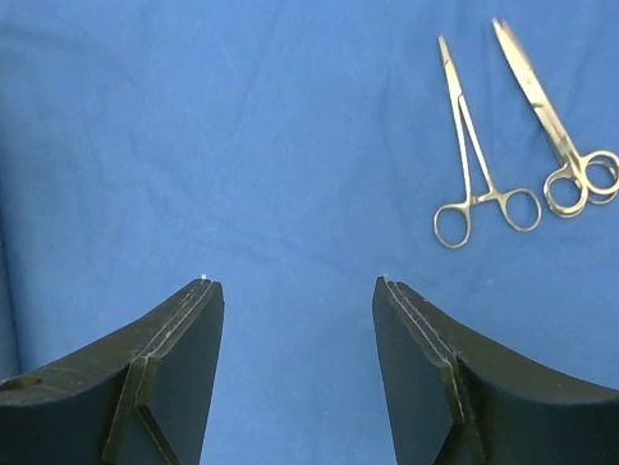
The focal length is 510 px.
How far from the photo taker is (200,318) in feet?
0.398

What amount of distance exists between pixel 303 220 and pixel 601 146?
202mm

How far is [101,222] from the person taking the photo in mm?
338

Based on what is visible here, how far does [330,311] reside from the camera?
1.092ft

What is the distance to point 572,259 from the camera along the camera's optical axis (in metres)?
0.330

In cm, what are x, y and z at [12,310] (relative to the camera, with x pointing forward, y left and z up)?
(33.6, 20.2, -5.3)

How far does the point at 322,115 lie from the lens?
0.336 m

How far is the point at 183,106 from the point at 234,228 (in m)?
0.090

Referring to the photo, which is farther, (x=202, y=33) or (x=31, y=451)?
(x=202, y=33)

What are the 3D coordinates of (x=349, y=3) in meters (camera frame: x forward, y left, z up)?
(0.337, -0.027, 0.155)

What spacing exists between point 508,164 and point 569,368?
0.137 meters

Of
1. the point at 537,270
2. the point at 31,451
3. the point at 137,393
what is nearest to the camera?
the point at 31,451

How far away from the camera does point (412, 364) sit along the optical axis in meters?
0.103

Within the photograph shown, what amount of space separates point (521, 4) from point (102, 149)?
299 mm

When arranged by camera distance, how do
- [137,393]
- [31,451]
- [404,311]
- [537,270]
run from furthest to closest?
[537,270], [404,311], [137,393], [31,451]

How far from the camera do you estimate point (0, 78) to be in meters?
0.340

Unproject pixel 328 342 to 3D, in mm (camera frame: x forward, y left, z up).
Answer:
(332, -12, -72)

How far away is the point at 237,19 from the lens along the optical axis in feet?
1.111

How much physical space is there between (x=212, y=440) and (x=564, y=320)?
0.794 ft

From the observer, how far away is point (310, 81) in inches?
13.26

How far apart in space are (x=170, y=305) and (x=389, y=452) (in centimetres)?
26.0

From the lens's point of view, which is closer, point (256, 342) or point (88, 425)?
point (88, 425)
